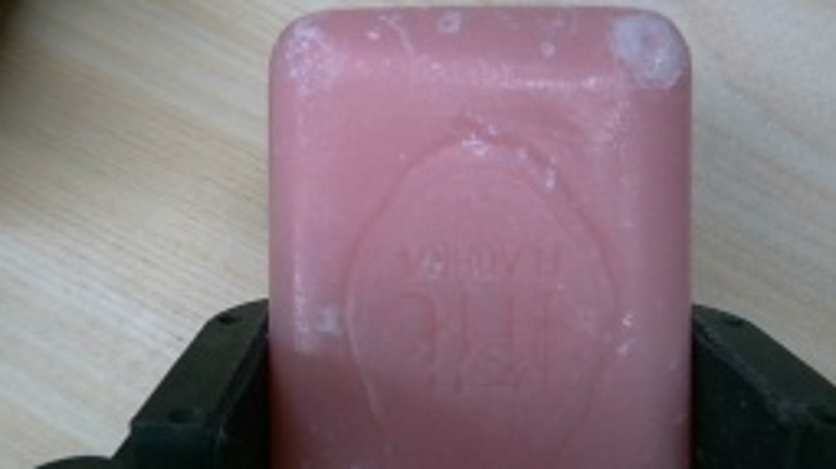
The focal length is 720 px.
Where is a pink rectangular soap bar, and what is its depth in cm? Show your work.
Position in the image: (477, 267)
Edge pixels: (273, 314), (686, 314)
Apparent span = 686 - 273 = 413 px
Physical span ~ 4.8 cm
Depth = focal length * physical span / apparent span = 720 * 4.8 / 413 = 8.4 cm
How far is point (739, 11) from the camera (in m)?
0.14
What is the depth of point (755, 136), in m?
0.14
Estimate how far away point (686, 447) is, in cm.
8.6
